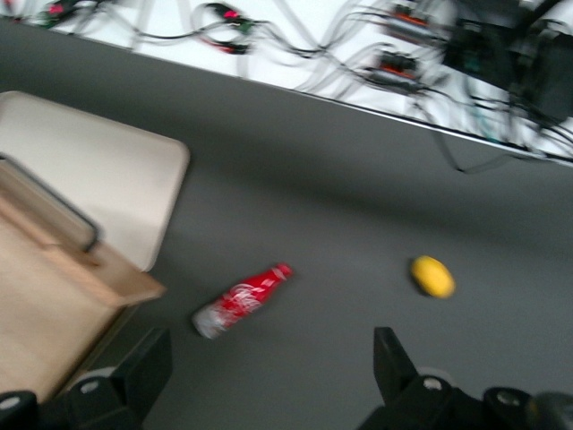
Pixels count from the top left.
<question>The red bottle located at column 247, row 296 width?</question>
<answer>About 5.6 centimetres</answer>
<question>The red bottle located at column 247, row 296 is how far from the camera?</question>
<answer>About 61.9 centimetres</answer>
